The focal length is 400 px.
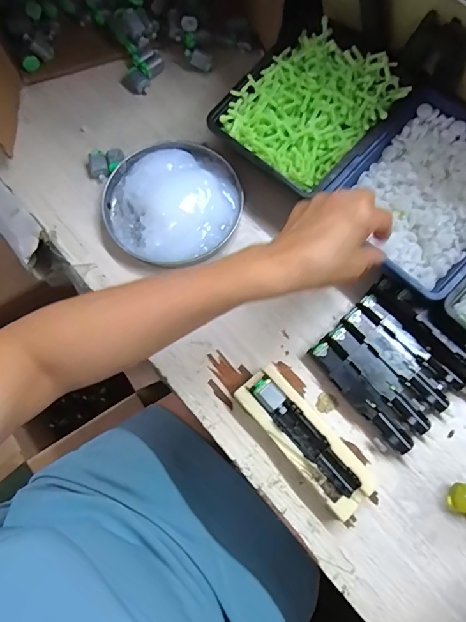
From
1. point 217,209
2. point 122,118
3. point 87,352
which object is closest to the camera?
point 87,352

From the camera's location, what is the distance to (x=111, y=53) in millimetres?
498

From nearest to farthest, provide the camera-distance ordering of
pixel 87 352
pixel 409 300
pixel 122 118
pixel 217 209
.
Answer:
pixel 87 352, pixel 409 300, pixel 217 209, pixel 122 118

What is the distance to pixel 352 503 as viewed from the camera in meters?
0.337

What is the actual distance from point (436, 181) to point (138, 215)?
0.983ft

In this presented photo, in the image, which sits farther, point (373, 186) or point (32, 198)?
point (32, 198)

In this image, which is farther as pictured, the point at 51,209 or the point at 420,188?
the point at 51,209

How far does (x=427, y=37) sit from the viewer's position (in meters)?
0.353

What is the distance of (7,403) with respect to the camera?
10.19 inches

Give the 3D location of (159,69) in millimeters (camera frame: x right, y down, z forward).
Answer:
(-90, -293, 491)

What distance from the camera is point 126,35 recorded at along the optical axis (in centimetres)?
47.2

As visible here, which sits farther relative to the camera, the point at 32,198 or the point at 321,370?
the point at 32,198

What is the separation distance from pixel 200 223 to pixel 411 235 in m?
0.206

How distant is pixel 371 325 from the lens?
0.383 m

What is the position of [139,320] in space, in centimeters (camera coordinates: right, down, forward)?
(-6.7, 0.7, 28.9)

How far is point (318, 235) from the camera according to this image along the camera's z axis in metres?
0.289

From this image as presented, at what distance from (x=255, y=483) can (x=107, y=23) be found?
0.550 m

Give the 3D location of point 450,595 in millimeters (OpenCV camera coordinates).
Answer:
(180, 235, 334)

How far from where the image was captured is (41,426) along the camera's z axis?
2.871ft

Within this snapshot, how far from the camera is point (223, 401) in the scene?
0.383m

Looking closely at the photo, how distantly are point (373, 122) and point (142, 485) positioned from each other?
447mm

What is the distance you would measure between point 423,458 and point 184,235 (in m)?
0.307

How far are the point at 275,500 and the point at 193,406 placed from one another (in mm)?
111
